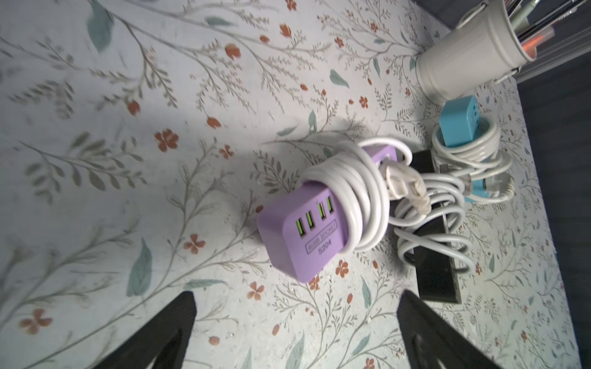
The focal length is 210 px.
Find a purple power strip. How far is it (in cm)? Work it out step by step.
Location: (300, 255)
Endpoints: (284, 196), (324, 265)
Size in pixels = sqrt((324 - 284)^2 + (265 - 196)^2) = 80 px
Physical size ≈ 5.5 cm
Distance = focal length * physical size / size in pixels = 210 * 5.5 / 80 = 14.4 cm
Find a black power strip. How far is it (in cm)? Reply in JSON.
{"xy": [436, 274], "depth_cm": 19.9}
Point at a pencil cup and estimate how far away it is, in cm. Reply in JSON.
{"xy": [479, 54], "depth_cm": 28.0}
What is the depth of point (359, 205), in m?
0.16
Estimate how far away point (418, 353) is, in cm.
8.1
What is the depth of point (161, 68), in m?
0.17
